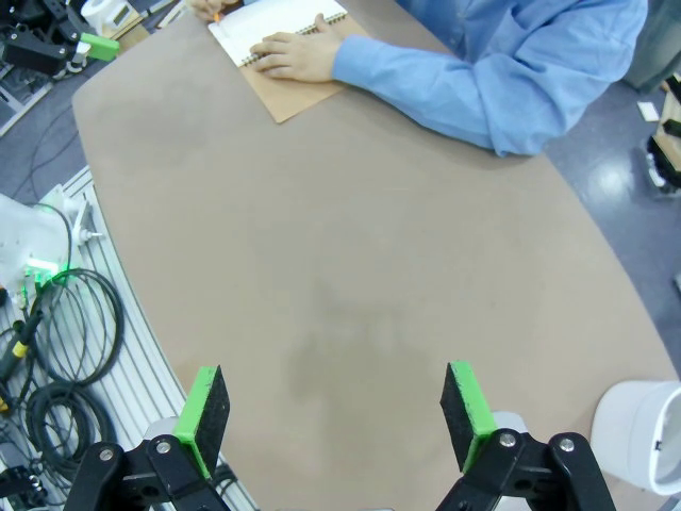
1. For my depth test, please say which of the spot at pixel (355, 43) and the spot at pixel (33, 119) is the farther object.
The spot at pixel (33, 119)
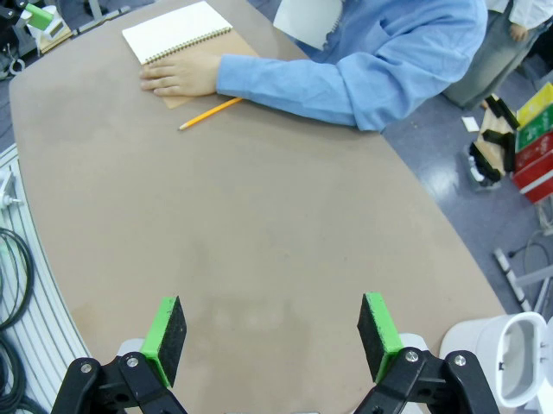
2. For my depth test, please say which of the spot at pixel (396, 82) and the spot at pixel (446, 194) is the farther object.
The spot at pixel (446, 194)
